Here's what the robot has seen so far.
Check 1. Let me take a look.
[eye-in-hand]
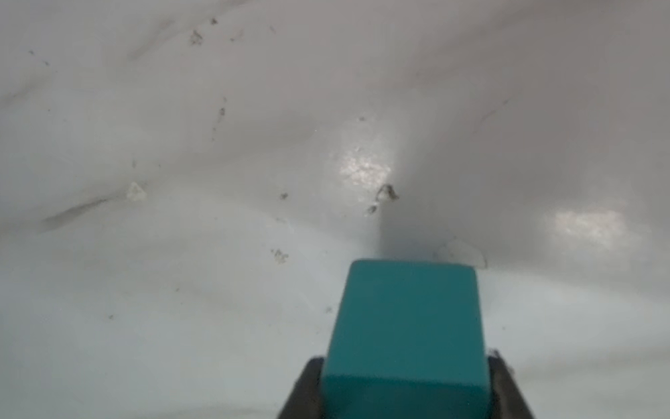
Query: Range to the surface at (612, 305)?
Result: 109 mm.
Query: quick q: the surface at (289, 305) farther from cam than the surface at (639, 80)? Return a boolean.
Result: True
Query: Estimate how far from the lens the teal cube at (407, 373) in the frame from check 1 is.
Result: 84 mm.
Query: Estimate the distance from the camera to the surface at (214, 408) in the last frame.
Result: 179 mm.
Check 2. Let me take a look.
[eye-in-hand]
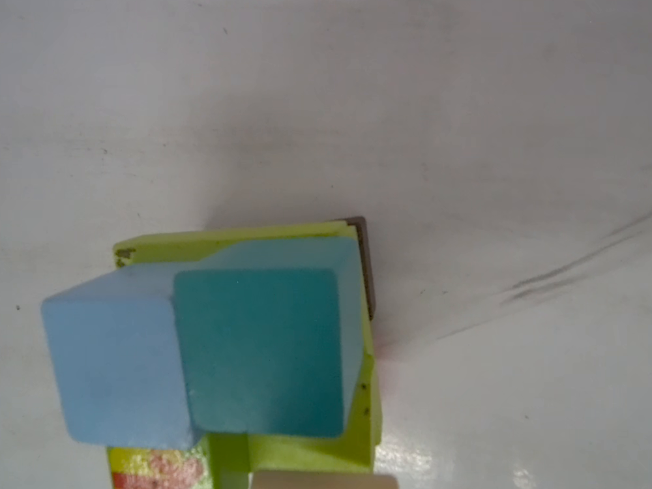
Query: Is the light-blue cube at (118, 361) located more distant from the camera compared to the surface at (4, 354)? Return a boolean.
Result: False
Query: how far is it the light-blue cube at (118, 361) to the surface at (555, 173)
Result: 125 mm.
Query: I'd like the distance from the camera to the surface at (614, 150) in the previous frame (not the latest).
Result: 91 mm.
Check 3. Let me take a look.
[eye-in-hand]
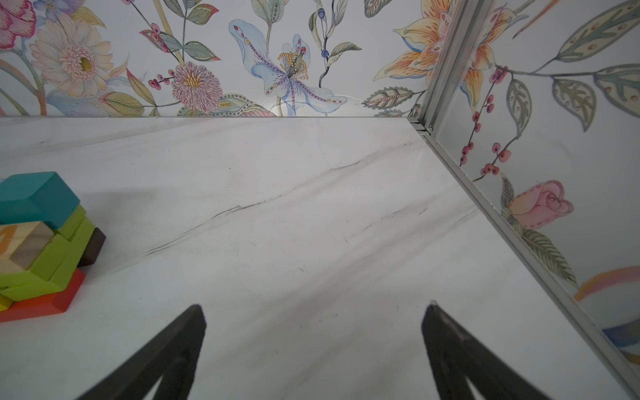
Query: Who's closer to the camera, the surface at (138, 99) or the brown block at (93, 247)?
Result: The brown block at (93, 247).
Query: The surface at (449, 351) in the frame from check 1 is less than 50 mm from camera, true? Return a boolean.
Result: False
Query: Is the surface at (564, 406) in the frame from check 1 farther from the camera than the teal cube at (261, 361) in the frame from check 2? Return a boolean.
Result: True
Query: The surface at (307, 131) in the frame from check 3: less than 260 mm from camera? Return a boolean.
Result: False
